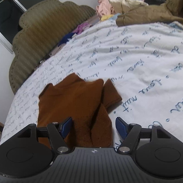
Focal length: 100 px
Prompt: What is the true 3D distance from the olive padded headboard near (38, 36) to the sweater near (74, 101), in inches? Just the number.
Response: 55.7

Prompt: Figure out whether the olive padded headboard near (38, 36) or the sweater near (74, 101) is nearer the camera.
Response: sweater

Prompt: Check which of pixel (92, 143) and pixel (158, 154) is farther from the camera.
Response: pixel (92, 143)

